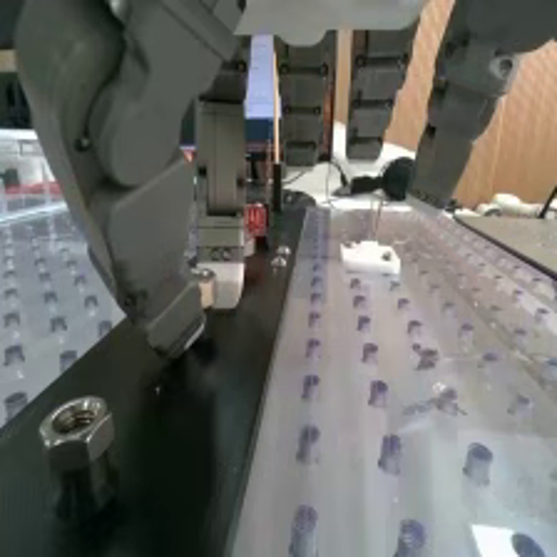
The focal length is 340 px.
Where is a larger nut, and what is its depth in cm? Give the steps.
Pixel: (78, 431)
Opposite edges: (69, 404), (88, 463)
Size in pixels = sqrt((88 - 69)^2 + (463 - 404)^2) = 62 px
Real size ≈ 1.3 cm
Distance from the camera = focal length * real size / size in pixels = 340 * 1.3 / 62 = 7.1 cm
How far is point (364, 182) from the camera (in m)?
1.069
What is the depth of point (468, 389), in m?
0.126
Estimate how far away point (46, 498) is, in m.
0.077
